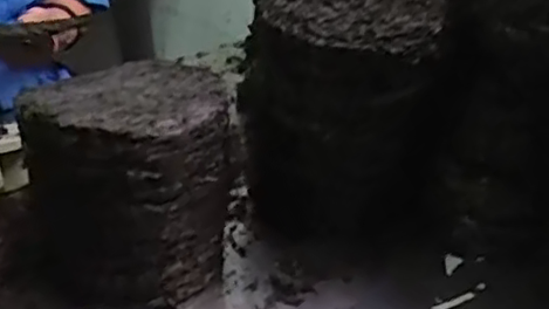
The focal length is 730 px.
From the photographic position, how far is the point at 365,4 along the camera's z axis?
30.52 inches

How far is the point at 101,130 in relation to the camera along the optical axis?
2.150ft

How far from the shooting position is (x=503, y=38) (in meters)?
0.758

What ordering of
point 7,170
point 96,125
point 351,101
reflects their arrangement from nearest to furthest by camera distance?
point 96,125 < point 351,101 < point 7,170

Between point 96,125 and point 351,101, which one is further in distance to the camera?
point 351,101

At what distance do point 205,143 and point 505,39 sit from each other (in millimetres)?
329

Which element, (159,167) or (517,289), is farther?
(517,289)

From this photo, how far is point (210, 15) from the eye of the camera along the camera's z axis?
2.034 meters

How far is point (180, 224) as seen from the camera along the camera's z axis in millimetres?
744

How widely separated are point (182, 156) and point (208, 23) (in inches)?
55.30

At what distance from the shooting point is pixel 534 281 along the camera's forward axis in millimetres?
772

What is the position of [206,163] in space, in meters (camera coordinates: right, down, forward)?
(-0.068, 0.009, 0.731)

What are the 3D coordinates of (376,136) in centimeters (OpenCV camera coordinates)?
(10.7, -1.9, 76.1)

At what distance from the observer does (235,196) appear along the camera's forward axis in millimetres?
959

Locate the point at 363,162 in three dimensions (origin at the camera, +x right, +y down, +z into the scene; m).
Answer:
(0.095, 0.008, 0.778)

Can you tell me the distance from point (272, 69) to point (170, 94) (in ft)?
0.373

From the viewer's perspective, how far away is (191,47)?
2.110 meters

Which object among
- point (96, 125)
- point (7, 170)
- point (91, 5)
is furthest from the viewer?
point (91, 5)

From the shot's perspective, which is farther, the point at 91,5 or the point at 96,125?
the point at 91,5

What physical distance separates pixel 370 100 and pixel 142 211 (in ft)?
0.825

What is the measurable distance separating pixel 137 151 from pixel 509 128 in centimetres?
38.4

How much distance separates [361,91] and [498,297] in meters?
0.281

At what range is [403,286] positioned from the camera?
0.800 m
